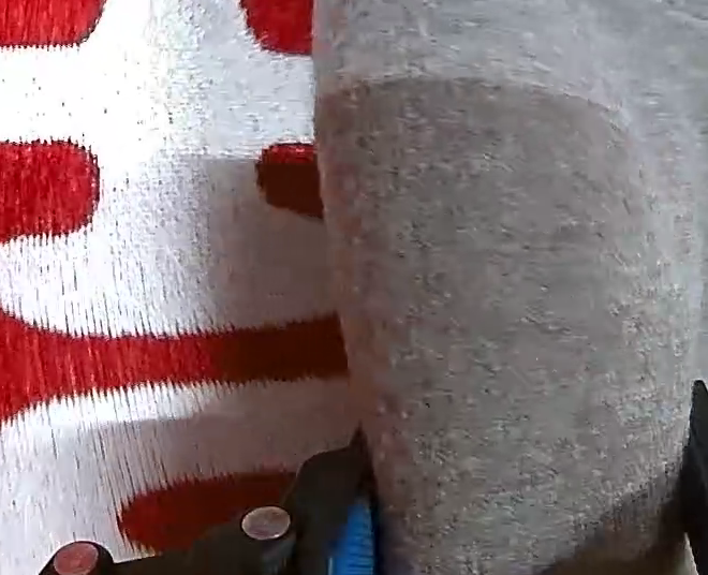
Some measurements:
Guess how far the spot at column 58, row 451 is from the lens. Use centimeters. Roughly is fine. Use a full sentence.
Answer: In this image, the depth of the spot at column 58, row 451 is roughly 14 centimeters.
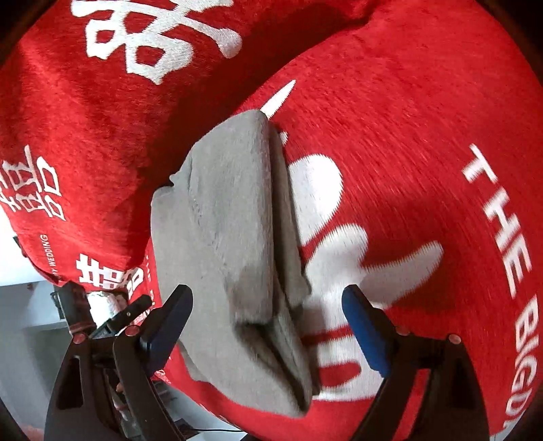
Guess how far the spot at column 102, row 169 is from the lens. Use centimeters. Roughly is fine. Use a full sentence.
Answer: In this image, the depth of the spot at column 102, row 169 is roughly 24 centimeters.
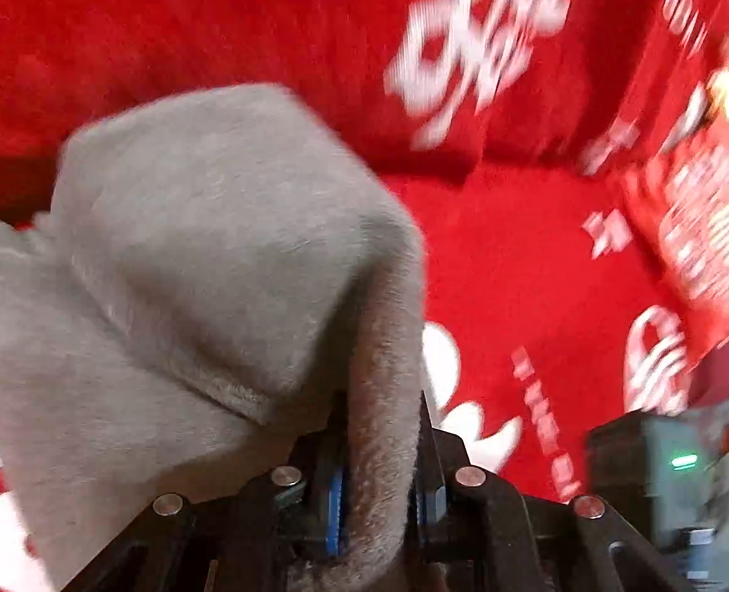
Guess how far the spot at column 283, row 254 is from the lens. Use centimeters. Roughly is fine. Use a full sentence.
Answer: In this image, the depth of the spot at column 283, row 254 is roughly 13 centimeters.
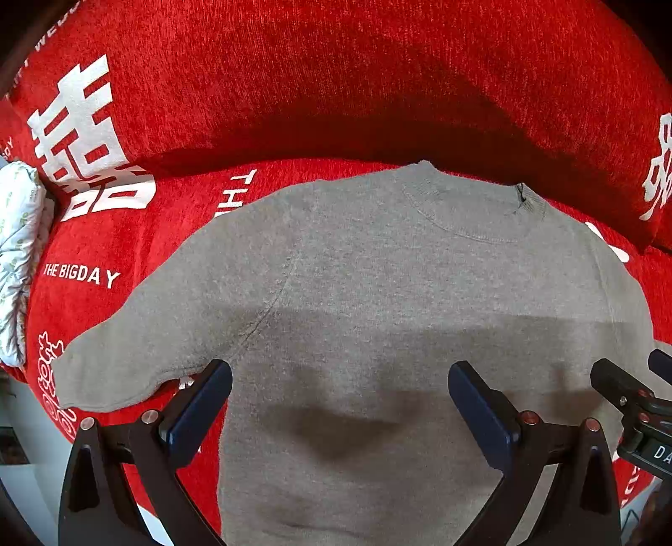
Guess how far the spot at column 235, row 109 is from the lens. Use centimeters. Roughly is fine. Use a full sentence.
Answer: In this image, the depth of the spot at column 235, row 109 is roughly 19 centimeters.
